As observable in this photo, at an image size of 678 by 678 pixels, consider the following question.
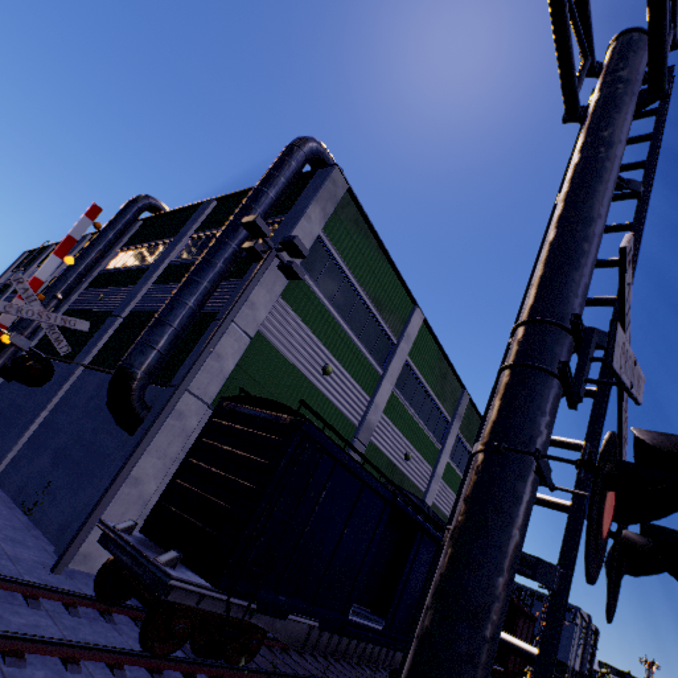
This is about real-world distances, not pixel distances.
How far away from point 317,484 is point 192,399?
199 inches

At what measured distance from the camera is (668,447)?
4.84 ft

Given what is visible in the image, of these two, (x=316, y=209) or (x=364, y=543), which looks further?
(x=316, y=209)

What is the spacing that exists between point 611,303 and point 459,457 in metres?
25.2

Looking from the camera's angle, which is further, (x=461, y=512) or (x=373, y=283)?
(x=373, y=283)

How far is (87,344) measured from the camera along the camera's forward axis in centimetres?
1818

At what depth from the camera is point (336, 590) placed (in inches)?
382

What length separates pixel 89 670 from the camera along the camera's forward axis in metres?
5.89

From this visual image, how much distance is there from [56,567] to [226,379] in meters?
6.15

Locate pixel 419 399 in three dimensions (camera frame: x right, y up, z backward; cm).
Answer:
(439, -331, -2259)

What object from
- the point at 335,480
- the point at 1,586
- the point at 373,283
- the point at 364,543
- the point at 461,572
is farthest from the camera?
the point at 373,283

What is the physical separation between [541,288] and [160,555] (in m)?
7.35

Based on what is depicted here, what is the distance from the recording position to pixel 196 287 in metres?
13.2

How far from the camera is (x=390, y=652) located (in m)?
12.0

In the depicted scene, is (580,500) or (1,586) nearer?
(580,500)

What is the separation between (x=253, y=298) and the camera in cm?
1361

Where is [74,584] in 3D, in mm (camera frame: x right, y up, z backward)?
(-5667, -5292, -8950)

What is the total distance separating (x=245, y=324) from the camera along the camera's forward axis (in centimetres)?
1343

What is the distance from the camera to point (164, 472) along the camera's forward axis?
38.0ft

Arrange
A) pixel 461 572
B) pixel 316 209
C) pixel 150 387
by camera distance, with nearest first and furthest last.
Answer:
pixel 461 572 → pixel 150 387 → pixel 316 209

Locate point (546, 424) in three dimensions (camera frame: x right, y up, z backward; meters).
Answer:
(1.39, -0.58, -2.76)

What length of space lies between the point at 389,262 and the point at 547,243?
16045 mm

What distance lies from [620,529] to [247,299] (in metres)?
12.1
